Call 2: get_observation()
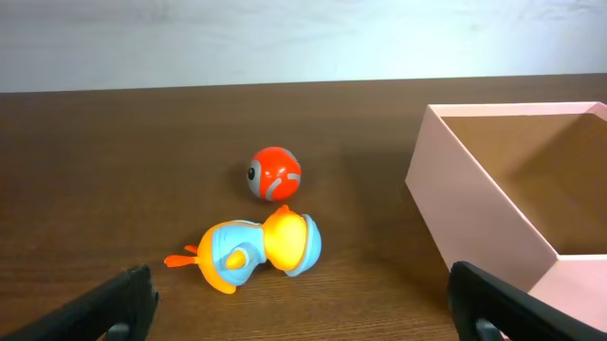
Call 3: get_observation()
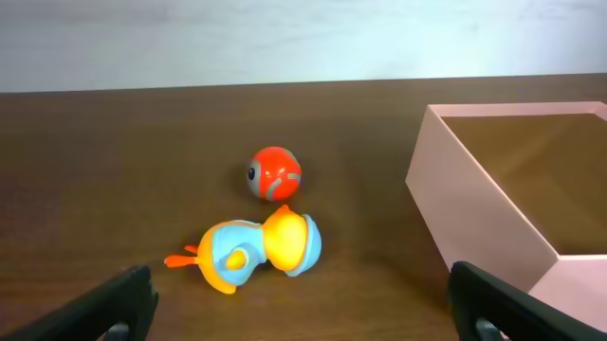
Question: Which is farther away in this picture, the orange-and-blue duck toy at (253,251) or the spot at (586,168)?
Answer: The spot at (586,168).

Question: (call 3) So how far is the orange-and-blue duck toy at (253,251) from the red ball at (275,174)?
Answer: Approximately 92mm.

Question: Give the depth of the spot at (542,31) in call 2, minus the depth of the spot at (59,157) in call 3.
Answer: 201mm.

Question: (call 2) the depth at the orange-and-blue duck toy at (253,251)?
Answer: Approximately 240mm.

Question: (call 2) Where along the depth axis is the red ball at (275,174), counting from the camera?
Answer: Approximately 310mm.

